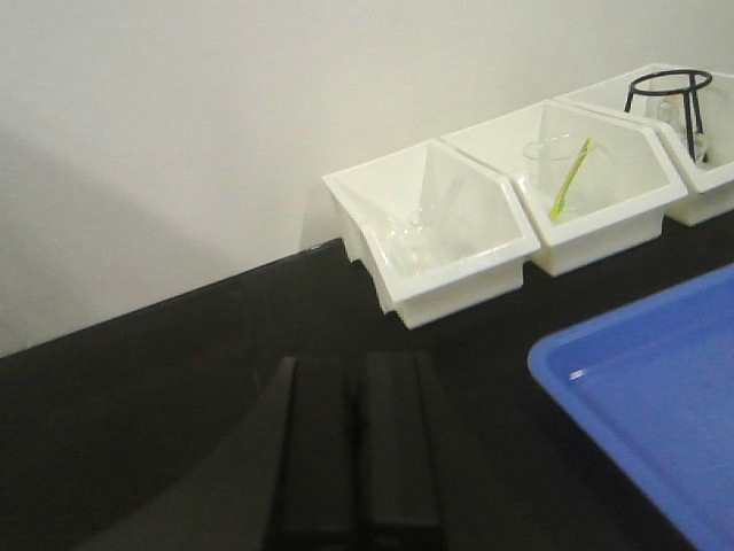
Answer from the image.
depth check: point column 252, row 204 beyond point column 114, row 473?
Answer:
Yep.
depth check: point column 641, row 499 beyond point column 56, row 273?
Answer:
Nope.
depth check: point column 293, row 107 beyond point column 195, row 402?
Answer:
Yep.
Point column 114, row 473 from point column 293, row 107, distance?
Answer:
45.4cm.
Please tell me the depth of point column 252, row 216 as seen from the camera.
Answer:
76.0cm.
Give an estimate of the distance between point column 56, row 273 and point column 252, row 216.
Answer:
25.4cm.
